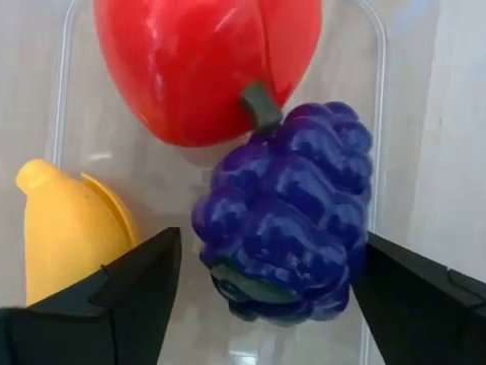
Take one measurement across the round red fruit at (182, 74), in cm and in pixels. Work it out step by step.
Physical size ≈ 5.3 cm
Edge pixels: (109, 74), (304, 74)
Size in the image = 304 - 109 = 195 px
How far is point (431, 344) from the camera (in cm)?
6.6
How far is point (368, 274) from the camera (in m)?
0.089
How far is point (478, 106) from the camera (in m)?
0.124
